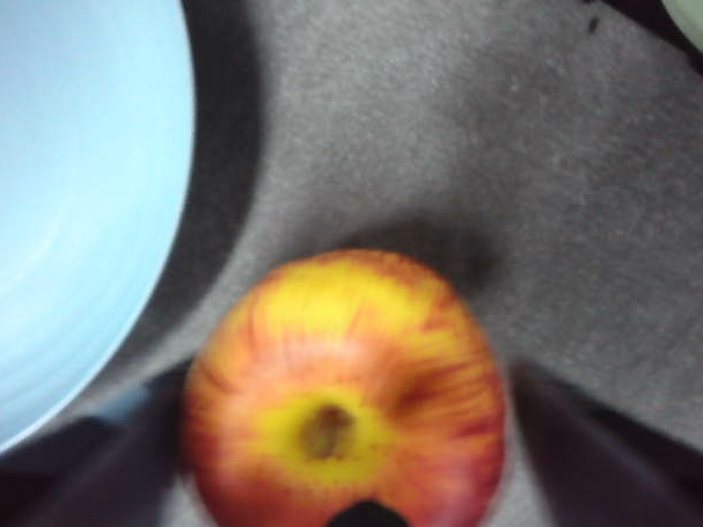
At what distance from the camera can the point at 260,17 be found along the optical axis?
151 millimetres

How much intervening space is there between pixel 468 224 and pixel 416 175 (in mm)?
21

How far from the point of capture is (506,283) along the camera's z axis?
0.511 feet

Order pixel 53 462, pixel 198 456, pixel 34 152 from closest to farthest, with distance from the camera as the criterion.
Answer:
pixel 53 462 → pixel 198 456 → pixel 34 152

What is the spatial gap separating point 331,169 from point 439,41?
4.8 cm

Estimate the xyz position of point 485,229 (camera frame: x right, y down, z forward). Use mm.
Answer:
(40, -10, 155)

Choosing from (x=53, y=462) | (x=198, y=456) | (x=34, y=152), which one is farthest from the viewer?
(x=34, y=152)

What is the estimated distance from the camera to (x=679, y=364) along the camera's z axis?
0.16m

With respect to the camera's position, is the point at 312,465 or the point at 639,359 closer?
the point at 312,465

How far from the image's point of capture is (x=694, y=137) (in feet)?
0.50

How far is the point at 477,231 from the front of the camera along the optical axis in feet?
0.51

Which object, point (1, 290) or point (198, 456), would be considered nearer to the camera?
point (198, 456)

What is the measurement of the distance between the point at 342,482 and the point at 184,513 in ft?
0.30

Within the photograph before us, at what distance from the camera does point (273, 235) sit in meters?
0.15

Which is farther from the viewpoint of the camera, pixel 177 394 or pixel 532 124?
pixel 532 124

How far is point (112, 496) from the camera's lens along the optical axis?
8.3cm

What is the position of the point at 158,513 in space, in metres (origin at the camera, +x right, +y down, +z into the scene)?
(-0.037, 0.047, 0.100)

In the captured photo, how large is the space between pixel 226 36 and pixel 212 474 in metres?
0.12

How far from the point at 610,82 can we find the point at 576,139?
1.9cm

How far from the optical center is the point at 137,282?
13.3 centimetres

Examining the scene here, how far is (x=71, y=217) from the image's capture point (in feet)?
0.49

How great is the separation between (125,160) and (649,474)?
0.471 ft

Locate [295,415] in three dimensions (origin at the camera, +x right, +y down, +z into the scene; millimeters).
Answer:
(-10, 28, 97)
